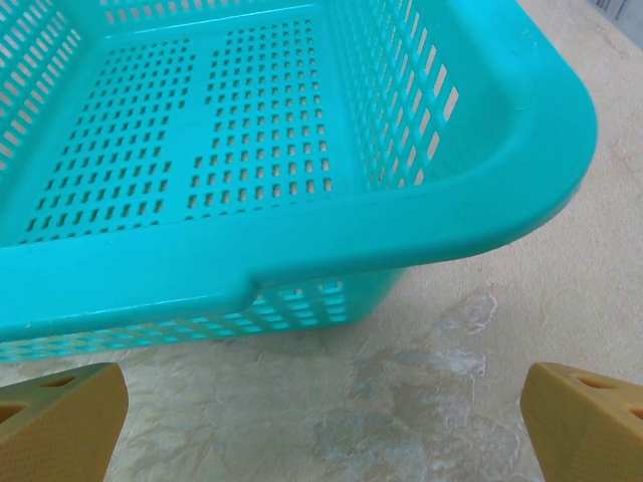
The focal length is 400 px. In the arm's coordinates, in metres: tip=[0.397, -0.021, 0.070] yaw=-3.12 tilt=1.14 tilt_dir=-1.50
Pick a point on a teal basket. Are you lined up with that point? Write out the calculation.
Teal basket: at (226, 168)
Spot straight below the gripper: (322, 381)
Gap right in the image ≈ -0.059 m
Gap up in the image ≈ 0.136 m
Image right, in the arm's axes = (cos(yaw), sin(yaw)) = (cos(-3.12), sin(-3.12)) = (-1.000, -0.022)
Image up, in the arm's axes = (-sin(yaw), cos(yaw)) = (0.022, -1.000)
Move = gap right × image right + gap up × image up = -0.059 × (-1.000, -0.022) + 0.136 × (0.022, -1.000) = (0.062, -0.135) m
Goal = tip + move = (0.397, -0.021) + (0.062, -0.135) = (0.459, -0.156) m
Distance to move = √(0.062² + (-0.135)²) = 0.149 m
Lined up (within 0.02 m)? 0.149 ≥ 0.02, so no
